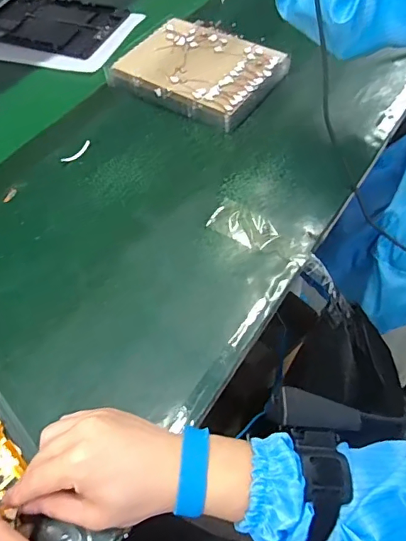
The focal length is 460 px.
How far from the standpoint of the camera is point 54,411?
0.403 metres

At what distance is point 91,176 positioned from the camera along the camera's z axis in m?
0.571

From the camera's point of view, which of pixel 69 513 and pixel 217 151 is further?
pixel 217 151

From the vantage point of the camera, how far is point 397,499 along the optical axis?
32.7 cm

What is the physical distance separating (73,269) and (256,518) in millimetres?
297

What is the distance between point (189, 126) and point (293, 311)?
31.6cm

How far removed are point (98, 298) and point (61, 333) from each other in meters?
0.051

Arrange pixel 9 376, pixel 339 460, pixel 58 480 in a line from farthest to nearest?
pixel 9 376, pixel 339 460, pixel 58 480

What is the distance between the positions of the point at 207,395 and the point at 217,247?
16.0cm

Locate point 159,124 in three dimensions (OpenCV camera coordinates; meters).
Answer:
(-0.059, -0.196, 0.620)

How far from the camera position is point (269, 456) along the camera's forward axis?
0.344 meters

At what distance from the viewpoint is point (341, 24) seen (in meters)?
0.506

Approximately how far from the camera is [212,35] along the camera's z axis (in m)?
0.689

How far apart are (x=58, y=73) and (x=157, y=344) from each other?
0.493 metres

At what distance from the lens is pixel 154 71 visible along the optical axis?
64.4 centimetres

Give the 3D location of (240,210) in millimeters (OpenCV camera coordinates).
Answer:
(42, -69, 528)

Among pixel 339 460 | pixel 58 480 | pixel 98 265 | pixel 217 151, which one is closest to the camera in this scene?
pixel 58 480

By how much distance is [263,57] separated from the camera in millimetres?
652

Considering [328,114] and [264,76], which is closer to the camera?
[264,76]

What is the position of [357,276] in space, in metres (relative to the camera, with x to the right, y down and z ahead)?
(0.268, 0.010, 0.817)

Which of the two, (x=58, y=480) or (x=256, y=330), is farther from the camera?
(x=256, y=330)

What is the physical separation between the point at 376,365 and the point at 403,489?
26.8 cm

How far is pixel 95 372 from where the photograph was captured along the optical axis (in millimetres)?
430
